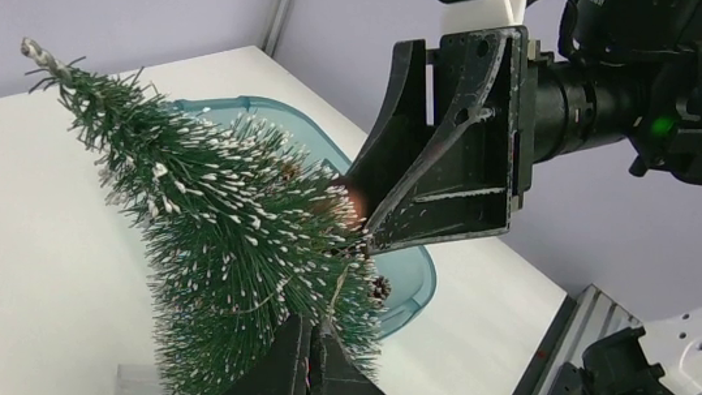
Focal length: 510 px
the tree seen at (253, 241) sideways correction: Left by 1.5 cm
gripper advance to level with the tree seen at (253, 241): 1.0 cm
